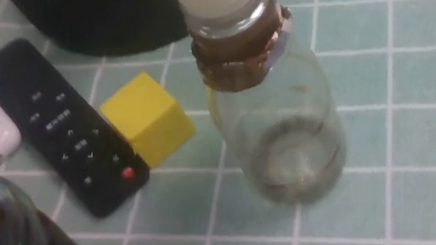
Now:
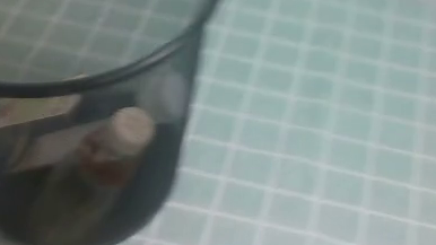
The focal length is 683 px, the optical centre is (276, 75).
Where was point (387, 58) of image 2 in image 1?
out of view
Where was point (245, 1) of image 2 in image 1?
out of view
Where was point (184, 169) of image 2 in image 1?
out of view
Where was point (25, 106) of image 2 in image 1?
out of view
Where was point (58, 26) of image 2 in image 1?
out of view
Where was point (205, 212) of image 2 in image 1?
out of view
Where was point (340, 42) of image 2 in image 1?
out of view
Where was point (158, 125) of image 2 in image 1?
out of view
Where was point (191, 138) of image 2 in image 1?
out of view
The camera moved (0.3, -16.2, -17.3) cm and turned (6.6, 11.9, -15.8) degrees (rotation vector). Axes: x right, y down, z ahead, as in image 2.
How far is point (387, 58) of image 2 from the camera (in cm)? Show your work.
In image 1: out of view, so can't triangulate
Estimated depth ≈ 81.4 cm
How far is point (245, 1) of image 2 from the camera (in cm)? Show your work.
In image 1: out of view, so can't triangulate
Estimated depth ≈ 85.6 cm
